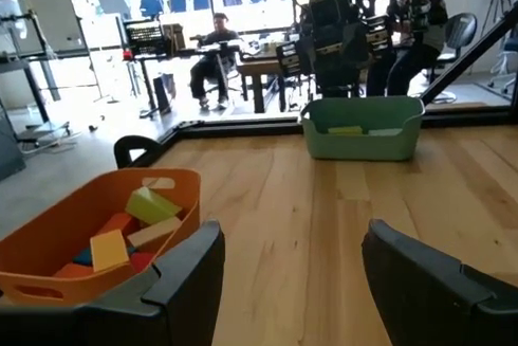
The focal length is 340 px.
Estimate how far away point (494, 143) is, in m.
0.49
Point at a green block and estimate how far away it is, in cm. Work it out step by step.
Pixel: (150, 207)
Edge pixels: (144, 221), (159, 196)
Apparent size = √((159 - 144)² + (221 - 196)²) = 29 px
Real size ≈ 3.4 cm
Depth = focal length · real size / apparent size = 340 · 3.4 / 29 = 39.9 cm
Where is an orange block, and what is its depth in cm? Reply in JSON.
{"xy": [108, 243], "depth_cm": 31.6}
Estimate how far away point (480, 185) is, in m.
0.40
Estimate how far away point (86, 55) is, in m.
2.90
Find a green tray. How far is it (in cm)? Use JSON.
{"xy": [388, 116], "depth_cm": 54.8}
